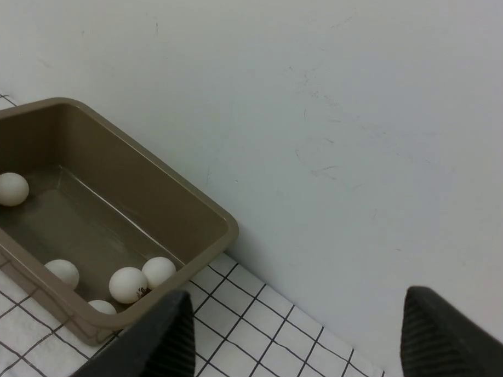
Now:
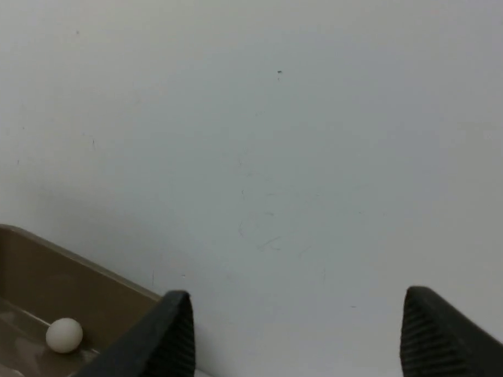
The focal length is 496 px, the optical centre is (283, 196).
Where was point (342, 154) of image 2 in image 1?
[422, 92]
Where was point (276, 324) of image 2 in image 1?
[320, 245]
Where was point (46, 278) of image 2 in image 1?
[107, 159]
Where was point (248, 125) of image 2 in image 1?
[321, 38]
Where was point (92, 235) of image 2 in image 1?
[152, 122]
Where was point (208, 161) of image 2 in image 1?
[272, 71]
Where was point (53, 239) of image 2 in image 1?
[116, 117]
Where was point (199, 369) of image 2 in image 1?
[243, 264]
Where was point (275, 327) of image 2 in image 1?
[319, 247]
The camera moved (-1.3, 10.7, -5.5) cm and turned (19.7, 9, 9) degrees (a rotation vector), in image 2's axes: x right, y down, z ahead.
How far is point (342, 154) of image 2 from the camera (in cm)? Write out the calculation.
Match in image 1: (422, 92)
Lens distortion: small
With the camera's turn undone = (422, 92) rotated by (-19.7, -9, -9) degrees = (335, 251)
Shift in y = 251 - 154 = 97 px
Pixels from centre = 251 - 196 = 55 px
Depth = (focal length * move down - pixels from centre * move ahead) / shift = (496 * 10.7 - 55 * (-5.5)) / 97 = (5307.2 - (-302.5)) / 97 = 5609.7 / 97 = 57.8 cm
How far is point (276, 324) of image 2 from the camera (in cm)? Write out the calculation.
Match in image 1: (320, 245)
Lens distortion: small
With the camera's turn undone = (320, 245) rotated by (-19.7, -9, -9) degrees = (264, 429)
Shift in y = 429 - 324 = 105 px
Pixels from centre = 429 - 196 = 233 px
Depth = (focal length * move down - pixels from centre * move ahead) / shift = (496 * 10.7 - 233 * (-5.5)) / 105 = (5307.2 - (-1281.5)) / 105 = 6588.7 / 105 = 62.7 cm
